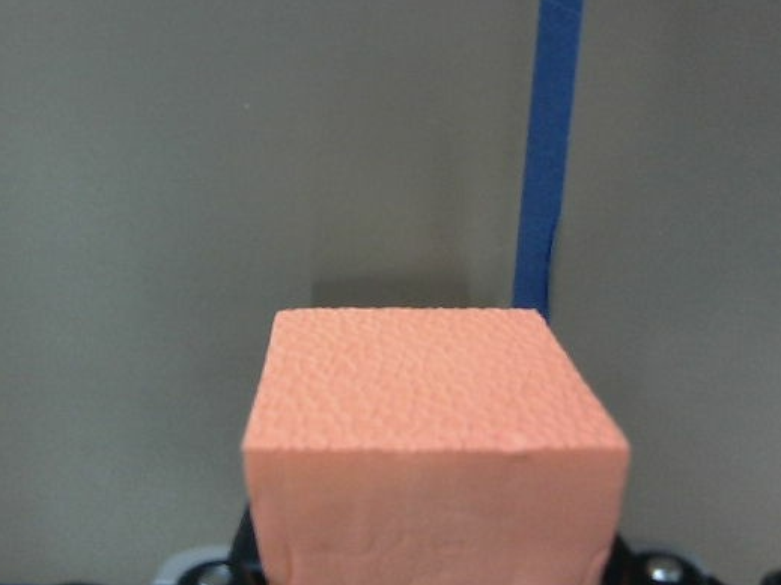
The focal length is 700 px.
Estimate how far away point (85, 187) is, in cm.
17.3
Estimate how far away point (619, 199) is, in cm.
17.0
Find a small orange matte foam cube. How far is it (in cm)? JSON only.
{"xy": [437, 460], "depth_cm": 10.4}
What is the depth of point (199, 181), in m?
0.172
